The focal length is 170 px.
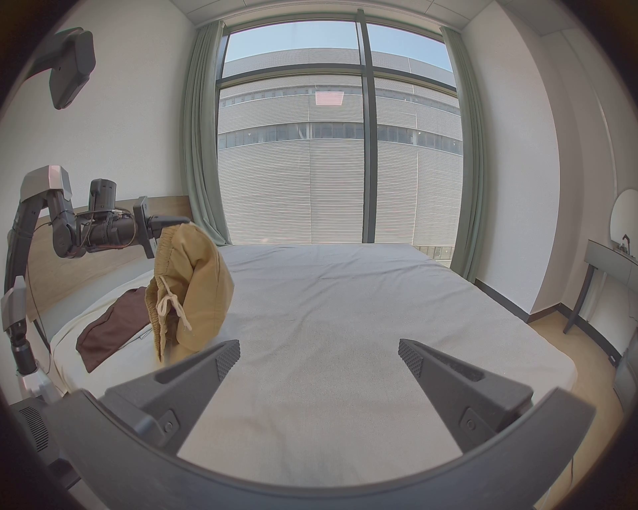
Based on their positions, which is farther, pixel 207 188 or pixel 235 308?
pixel 207 188

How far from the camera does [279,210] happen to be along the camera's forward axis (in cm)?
149.8

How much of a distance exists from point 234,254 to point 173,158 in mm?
1070

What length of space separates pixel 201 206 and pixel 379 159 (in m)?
1.568

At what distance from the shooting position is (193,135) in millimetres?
1086

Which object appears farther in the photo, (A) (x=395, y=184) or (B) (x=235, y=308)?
(A) (x=395, y=184)

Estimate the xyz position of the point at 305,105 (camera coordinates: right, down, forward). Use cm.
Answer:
(-11.9, -133.1, 123.1)

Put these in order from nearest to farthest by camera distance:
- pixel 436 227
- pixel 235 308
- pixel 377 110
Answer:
pixel 235 308 < pixel 377 110 < pixel 436 227

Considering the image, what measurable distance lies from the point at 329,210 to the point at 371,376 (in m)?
1.371

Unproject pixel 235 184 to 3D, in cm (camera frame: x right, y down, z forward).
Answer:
(-75.9, -64.5, 140.6)

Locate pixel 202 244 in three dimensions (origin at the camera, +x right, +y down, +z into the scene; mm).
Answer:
(-212, -20, 277)

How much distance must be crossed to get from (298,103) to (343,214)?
1.104m

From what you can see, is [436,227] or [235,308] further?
[436,227]

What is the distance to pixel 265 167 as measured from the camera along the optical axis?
1385 millimetres

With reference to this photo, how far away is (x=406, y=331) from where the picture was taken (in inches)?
17.65

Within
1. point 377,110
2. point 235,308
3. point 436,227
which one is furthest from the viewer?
point 436,227

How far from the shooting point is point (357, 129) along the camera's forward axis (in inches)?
51.53

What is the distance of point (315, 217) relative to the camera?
153.4 centimetres

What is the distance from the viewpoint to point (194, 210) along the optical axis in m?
1.264

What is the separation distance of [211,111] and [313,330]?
1.828 m

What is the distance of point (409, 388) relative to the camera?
0.278 metres

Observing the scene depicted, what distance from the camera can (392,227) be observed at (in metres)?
1.460

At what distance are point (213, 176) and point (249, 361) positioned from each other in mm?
1473
